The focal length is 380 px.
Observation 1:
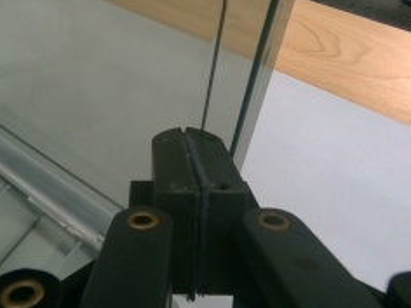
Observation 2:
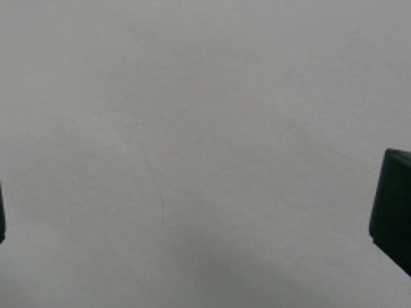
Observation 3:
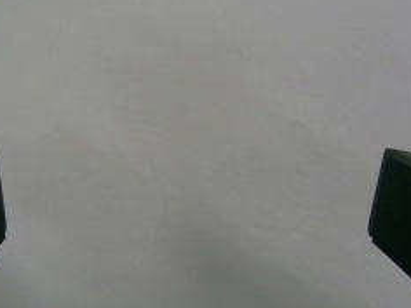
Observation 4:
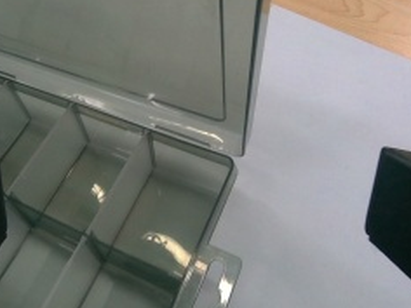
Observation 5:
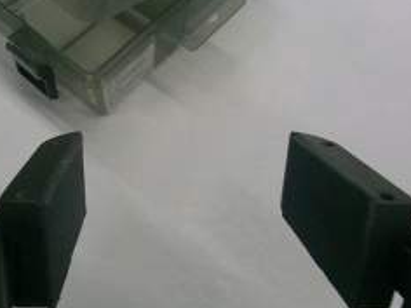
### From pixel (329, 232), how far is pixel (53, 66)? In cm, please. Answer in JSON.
{"estimate_cm": 13.6}

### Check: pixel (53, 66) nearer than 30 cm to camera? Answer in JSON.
{"estimate": true}

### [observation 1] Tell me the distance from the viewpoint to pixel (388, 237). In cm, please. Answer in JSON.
{"estimate_cm": 20.3}

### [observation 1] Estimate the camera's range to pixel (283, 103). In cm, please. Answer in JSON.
{"estimate_cm": 24.5}

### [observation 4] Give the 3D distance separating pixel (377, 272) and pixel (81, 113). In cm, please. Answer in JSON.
{"estimate_cm": 18.2}

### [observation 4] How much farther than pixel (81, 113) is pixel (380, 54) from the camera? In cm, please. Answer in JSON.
{"estimate_cm": 7.3}

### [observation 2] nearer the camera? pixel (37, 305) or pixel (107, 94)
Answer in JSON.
{"estimate": "pixel (37, 305)"}

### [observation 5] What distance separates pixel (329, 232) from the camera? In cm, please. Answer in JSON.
{"estimate_cm": 8.8}

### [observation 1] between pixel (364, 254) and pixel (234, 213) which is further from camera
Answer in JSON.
{"estimate": "pixel (364, 254)"}

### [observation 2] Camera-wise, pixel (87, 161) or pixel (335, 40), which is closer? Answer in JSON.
{"estimate": "pixel (87, 161)"}

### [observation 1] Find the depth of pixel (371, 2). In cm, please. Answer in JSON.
{"estimate_cm": 120.1}

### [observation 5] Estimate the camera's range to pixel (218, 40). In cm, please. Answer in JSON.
{"estimate_cm": 21.6}

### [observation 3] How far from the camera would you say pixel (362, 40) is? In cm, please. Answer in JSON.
{"estimate_cm": 20.2}

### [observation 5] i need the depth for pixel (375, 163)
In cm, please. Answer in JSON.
{"estimate_cm": 20.0}

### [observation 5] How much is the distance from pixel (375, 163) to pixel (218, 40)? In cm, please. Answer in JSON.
{"estimate_cm": 10.3}

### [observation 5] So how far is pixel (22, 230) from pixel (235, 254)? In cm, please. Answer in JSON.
{"estimate_cm": 12.0}

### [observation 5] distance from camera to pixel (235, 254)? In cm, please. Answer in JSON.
{"estimate_cm": 17.2}

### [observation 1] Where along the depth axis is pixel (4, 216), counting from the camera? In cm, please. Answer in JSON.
{"estimate_cm": 17.7}

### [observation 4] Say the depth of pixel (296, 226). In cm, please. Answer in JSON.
{"estimate_cm": 22.0}

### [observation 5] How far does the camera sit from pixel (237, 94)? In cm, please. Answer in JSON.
{"estimate_cm": 20.4}

